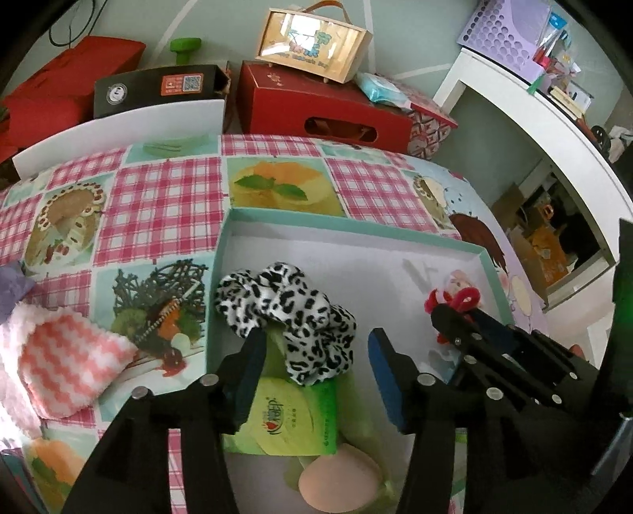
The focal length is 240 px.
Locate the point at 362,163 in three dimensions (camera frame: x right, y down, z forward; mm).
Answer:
(63, -146, 299)

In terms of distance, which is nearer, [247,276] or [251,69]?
[247,276]

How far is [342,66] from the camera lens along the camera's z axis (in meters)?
0.332

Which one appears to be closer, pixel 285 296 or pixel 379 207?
pixel 285 296

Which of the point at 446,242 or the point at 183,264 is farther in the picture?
the point at 446,242

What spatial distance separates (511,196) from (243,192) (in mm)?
1620

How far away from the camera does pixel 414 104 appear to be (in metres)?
0.410

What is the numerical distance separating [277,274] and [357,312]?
81 mm

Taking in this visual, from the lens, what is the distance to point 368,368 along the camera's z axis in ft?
0.534

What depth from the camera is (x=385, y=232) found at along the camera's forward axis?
208 millimetres

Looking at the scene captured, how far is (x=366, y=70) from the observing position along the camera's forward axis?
48.3 centimetres

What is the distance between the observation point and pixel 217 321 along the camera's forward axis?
133 mm

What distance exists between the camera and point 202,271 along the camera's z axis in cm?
16.7

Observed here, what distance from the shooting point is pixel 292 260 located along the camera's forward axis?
0.190 metres

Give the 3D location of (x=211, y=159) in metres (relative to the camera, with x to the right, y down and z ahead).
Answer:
(-0.112, -0.121, 0.225)

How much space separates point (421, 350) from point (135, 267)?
240mm

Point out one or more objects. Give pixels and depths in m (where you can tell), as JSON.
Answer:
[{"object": "green tissue pack", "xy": [293, 419], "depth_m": 0.110}, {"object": "checked tablecloth", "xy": [158, 198], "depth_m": 0.185}, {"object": "spotted scrunchie", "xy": [285, 312], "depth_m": 0.118}, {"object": "box", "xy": [487, 261], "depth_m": 0.245}, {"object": "round peach puff", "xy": [336, 482]}]

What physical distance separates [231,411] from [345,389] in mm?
98
